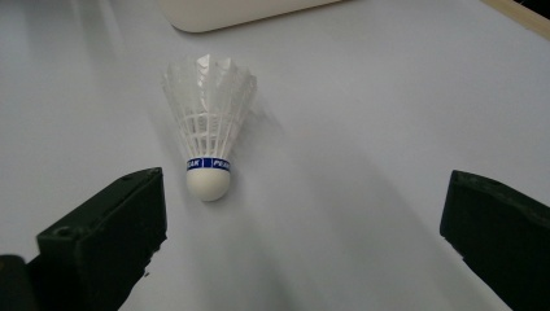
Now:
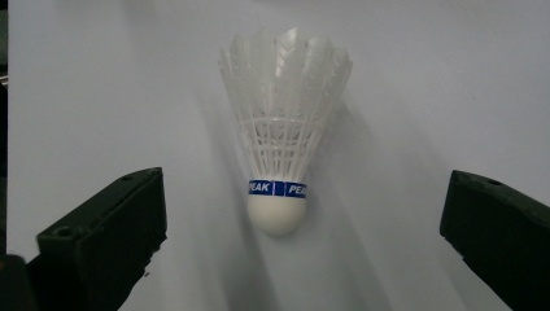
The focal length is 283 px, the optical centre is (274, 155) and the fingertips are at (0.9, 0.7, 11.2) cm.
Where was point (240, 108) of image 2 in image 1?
[177, 111]
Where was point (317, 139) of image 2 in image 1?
[233, 128]
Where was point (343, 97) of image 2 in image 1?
[261, 106]
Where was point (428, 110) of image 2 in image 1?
[326, 111]
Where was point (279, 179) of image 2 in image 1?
[207, 156]
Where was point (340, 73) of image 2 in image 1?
[244, 82]
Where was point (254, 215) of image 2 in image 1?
[191, 184]
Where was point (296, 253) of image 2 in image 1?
[227, 215]
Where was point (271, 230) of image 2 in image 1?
[204, 194]
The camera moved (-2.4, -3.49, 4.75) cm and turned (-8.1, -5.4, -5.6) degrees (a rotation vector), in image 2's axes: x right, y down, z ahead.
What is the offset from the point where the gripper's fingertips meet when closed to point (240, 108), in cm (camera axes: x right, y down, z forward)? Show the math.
Match in image 1: (177, 111)
Lens distortion: small
Corrected for the turn = (177, 111) rotated by (8.1, 5.4, 5.6) degrees = (210, 62)
Shift in y = 62 - 108 = -46 px
Pixels from centre = 62 - 155 = -93 px
Depth = (focal length * move down - pixels from centre * move ahead) / shift = (283 * (-3.49) - (-93) * 4.75) / (-46) = (-987.67 - (-441.75)) / (-46) = -545.92 / (-46) = 11.9 cm
Right of the camera = (x - centre x) * depth / focal length = (240 - 274) * 11.9 / 283 = -1.4 cm
Down from the camera = (y - centre y) * depth / focal length = (108 - 155) * 11.9 / 283 = -2.0 cm
From the fingertips = (right, down, depth) - fingertips = (-1.4, -2.0, 11.9) - (0.9, 0.7, 11.2) = (-2.3, -2.7, 0.7) cm
Between the fingers? no
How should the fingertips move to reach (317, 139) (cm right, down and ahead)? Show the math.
Match in image 1: (233, 128)
Lens distortion: small
Corrected for the turn = (233, 128) rotated by (8.1, 5.4, 5.6) degrees = (264, 85)
Shift in y = 85 - 139 = -54 px
Pixels from centre = 85 - 155 = -70 px
Depth = (focal length * move down - pixels from centre * move ahead) / shift = (283 * (-3.49) - (-70) * 4.75) / (-54) = (-987.67 - (-332.5)) / (-54) = -655.17 / (-54) = 12.1 cm
Right of the camera = (x - centre x) * depth / focal length = (317 - 274) * 12.1 / 283 = 1.8 cm
Down from the camera = (y - centre y) * depth / focal length = (139 - 155) * 12.1 / 283 = -0.7 cm
From the fingertips = (right, down, depth) - fingertips = (1.8, -0.7, 12.1) - (0.9, 0.7, 11.2) = (0.9, -1.4, 0.9) cm
Between the fingers? maybe
